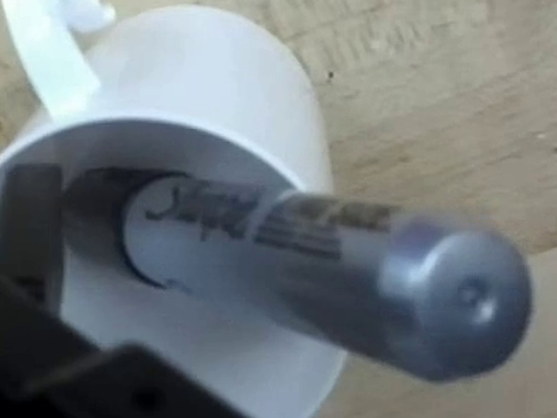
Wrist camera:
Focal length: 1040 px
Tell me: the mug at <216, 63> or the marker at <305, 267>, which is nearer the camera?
The marker.
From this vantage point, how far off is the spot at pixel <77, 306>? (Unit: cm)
21.3 centimetres.
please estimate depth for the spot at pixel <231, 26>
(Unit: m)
0.235 metres.
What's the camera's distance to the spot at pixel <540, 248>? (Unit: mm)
275 millimetres.
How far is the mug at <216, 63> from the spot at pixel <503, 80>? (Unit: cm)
8.2 centimetres.
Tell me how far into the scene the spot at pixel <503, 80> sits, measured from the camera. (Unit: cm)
25.4 centimetres.
